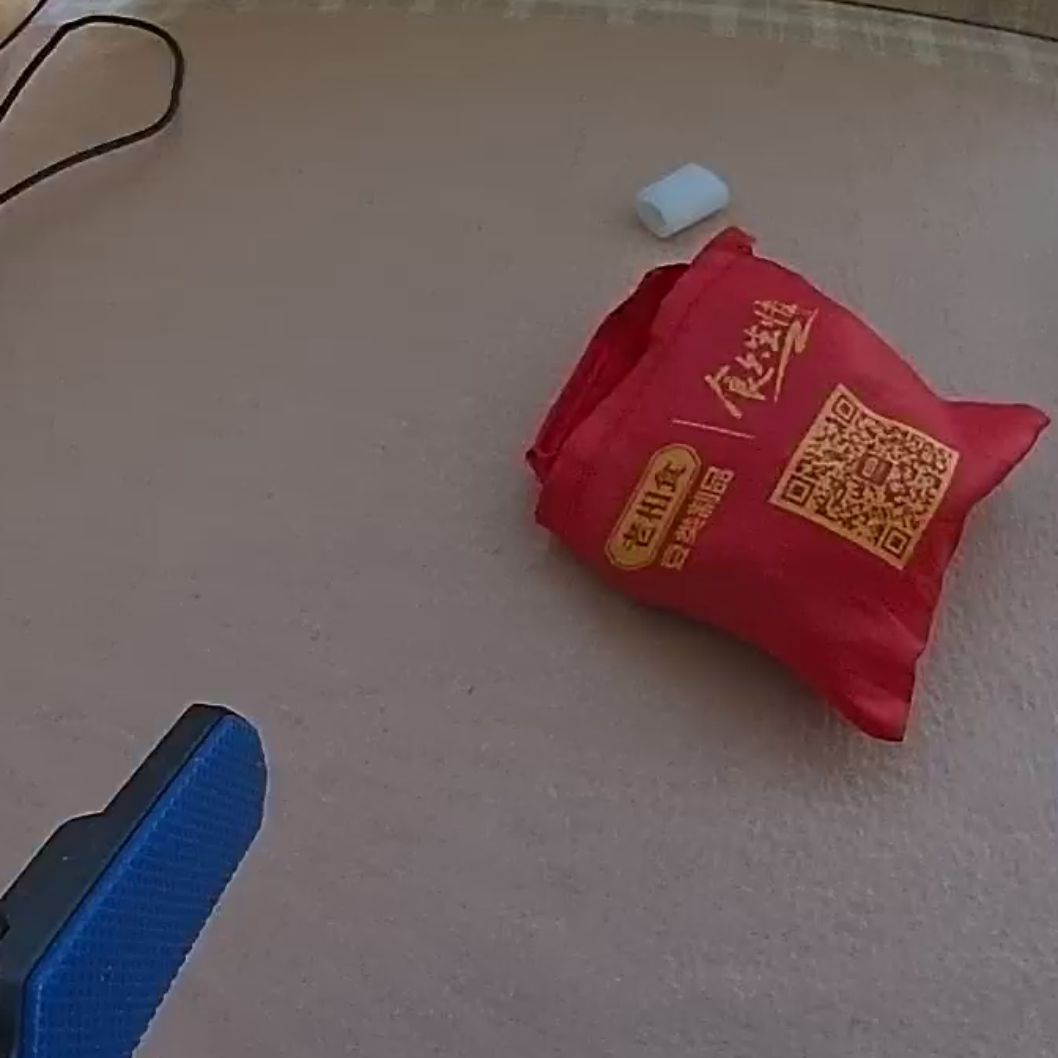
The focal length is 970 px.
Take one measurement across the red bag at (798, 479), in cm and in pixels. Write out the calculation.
True size ~ 11.1 cm
Edges: (584, 353), (946, 567)
Size in the image = sqrt((946 - 584)**2 + (567 - 353)**2) = 421 px
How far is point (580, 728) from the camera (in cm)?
22.8
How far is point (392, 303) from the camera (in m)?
0.308
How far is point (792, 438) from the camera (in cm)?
22.4
